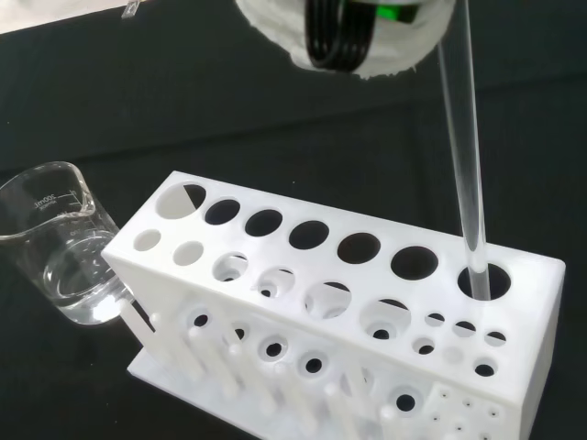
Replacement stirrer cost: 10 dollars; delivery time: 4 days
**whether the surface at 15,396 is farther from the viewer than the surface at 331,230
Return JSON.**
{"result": true}

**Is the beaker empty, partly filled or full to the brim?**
Partly filled with clear liquid

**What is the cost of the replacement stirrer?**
The replacement stirrer costs 10 dollars.

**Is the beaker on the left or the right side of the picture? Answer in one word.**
Left

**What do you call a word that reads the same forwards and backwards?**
A word that reads the same in both directions is called a palindrome.

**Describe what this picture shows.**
A white test tube rack stands on a dark surface with a clear rod in one of its holes and a glass beaker of clear liquid beside it.

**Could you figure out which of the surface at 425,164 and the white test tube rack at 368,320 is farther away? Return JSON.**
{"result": "surface at 425,164"}

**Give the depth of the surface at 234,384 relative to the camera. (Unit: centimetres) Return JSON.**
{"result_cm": 31.9}

